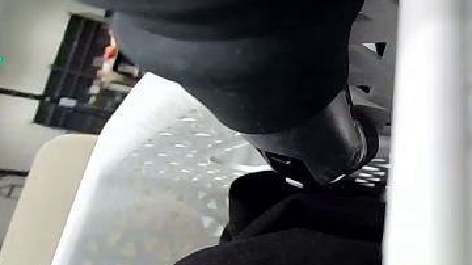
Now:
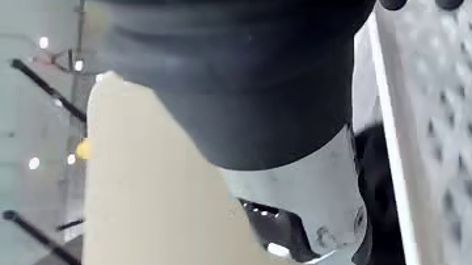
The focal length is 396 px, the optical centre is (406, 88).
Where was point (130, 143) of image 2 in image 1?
[29, 217]
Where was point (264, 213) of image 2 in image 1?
on the gripper
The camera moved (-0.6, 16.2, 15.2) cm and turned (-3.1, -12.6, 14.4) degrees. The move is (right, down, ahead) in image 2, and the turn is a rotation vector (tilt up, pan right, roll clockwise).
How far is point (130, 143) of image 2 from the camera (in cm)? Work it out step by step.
Same point in image 1: (29, 217)
Lens distortion: too large to triangulate
Depth ~ 40.1 cm
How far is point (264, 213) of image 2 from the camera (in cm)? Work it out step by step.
Same point in image 1: it moves with the camera, so can't triangulate
Depth ~ 12.2 cm
